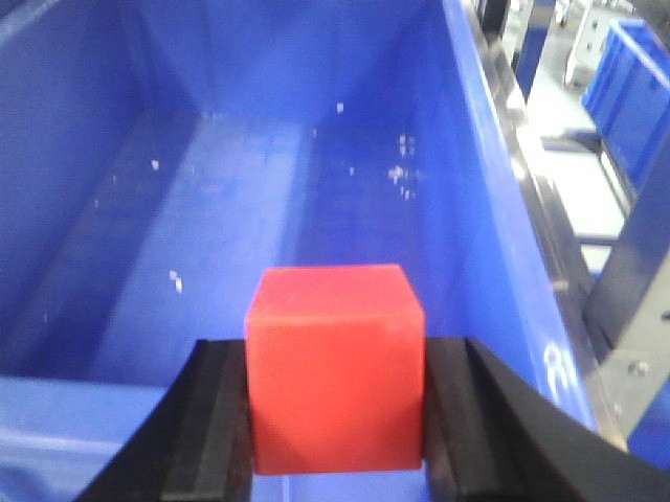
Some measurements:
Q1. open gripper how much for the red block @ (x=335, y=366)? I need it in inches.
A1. 1.3 inches.

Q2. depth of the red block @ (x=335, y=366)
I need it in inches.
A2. 3.9 inches.

